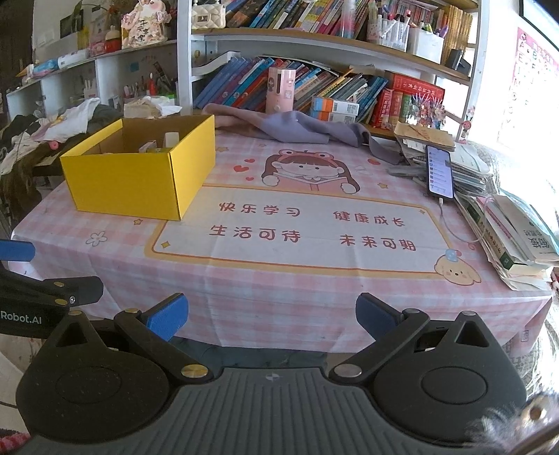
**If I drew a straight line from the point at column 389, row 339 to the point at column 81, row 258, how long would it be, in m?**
0.433 m.

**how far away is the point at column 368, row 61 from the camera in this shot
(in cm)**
77.6 cm.

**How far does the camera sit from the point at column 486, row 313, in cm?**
30.3 cm.

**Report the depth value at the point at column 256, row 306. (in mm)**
342 mm.

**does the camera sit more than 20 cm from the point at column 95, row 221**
Yep.

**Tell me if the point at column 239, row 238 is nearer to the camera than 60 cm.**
Yep.

